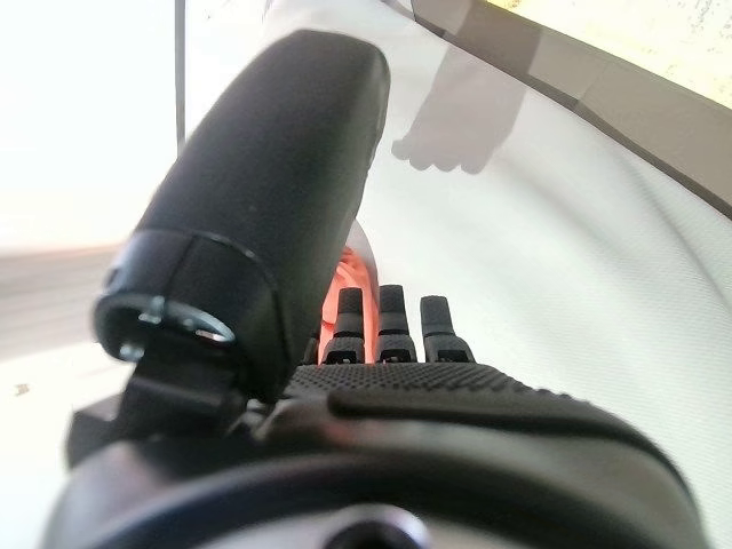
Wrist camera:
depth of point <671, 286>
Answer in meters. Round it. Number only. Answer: 0.26
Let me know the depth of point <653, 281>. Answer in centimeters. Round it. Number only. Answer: 27
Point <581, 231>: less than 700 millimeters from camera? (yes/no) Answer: yes
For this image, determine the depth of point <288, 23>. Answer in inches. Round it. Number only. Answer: 23
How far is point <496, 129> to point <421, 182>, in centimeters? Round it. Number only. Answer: 10
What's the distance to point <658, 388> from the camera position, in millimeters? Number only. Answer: 247
